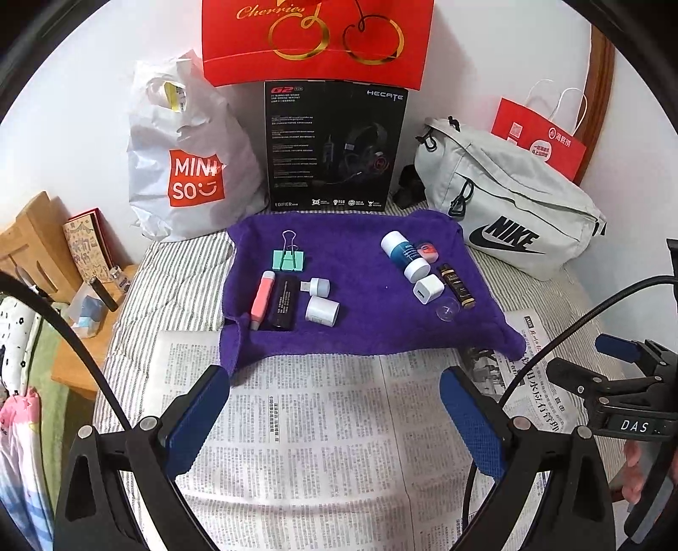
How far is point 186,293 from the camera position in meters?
0.320

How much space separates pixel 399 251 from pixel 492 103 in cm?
41.9

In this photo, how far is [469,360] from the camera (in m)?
0.283

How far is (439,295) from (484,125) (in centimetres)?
41.6

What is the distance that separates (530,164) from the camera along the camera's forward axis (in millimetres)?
315

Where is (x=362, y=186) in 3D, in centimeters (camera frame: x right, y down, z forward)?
(4.8, -18.5, 41.7)

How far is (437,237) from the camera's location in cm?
39.5

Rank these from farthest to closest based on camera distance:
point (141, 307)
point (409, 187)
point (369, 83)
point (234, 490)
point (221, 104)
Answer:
point (409, 187) > point (141, 307) > point (369, 83) > point (221, 104) > point (234, 490)

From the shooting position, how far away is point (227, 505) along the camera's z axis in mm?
167

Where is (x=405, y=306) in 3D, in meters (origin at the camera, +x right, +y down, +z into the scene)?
(0.091, 0.015, 0.324)

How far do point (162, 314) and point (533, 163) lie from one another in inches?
25.03

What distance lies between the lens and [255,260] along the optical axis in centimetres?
34.5

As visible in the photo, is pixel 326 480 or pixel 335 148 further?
pixel 335 148

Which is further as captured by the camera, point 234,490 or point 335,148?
point 335,148

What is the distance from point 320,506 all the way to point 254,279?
27.3 cm

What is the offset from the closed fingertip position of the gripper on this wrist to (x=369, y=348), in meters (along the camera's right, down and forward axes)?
(0.037, 0.022, 0.141)

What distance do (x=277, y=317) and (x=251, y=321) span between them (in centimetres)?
3.1

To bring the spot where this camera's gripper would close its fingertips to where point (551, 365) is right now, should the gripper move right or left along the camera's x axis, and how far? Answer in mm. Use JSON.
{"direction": "right", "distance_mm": 156}

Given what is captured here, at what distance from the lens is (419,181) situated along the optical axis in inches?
18.69

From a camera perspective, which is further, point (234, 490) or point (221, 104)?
point (221, 104)

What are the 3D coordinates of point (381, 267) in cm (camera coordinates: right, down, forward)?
(6.6, -3.9, 36.3)

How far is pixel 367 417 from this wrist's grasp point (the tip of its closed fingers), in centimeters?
14.4

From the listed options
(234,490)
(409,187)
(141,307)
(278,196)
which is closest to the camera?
(234,490)

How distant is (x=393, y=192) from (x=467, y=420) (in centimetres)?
51.5

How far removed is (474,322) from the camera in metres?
0.311

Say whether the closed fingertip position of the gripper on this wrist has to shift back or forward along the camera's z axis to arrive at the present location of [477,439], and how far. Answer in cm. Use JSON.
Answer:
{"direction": "back", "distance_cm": 6.1}

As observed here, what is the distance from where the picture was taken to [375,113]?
1.035 feet
